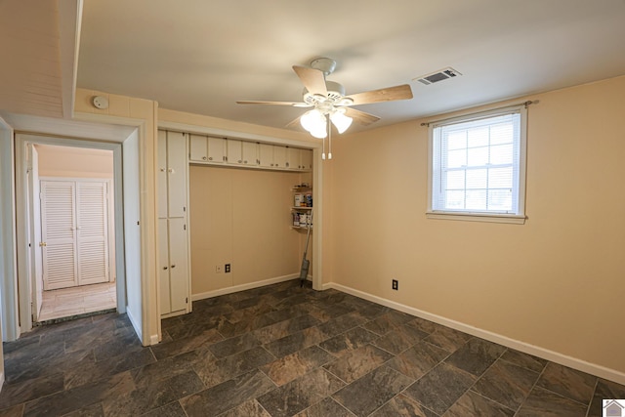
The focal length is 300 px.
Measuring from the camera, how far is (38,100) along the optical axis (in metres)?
2.05

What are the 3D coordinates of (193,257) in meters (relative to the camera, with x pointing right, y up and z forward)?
(-1.64, -0.67, 4.08)

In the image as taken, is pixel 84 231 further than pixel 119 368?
Yes

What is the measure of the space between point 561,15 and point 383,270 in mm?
3019

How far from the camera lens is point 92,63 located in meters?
2.05

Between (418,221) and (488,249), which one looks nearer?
(488,249)

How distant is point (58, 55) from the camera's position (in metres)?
1.43

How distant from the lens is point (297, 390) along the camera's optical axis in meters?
2.19

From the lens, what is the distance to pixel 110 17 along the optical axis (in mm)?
1518

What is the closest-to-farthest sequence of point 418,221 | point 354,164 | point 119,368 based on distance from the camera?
1. point 119,368
2. point 418,221
3. point 354,164

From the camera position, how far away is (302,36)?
171cm

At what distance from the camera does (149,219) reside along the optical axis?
279 cm

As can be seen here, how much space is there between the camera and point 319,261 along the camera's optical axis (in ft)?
14.7

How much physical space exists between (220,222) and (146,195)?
5.22 feet

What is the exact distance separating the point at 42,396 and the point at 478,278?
3.78 meters

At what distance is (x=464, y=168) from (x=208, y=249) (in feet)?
11.2

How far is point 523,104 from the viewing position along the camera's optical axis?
2664mm

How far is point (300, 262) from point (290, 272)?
0.84ft

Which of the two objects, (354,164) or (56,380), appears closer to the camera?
(56,380)

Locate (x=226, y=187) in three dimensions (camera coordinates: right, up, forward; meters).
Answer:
(-1.27, 0.30, 4.35)

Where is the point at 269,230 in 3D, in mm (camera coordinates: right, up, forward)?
(-712, -368, 4844)

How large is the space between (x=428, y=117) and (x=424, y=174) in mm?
638

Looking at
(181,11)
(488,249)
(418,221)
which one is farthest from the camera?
(418,221)
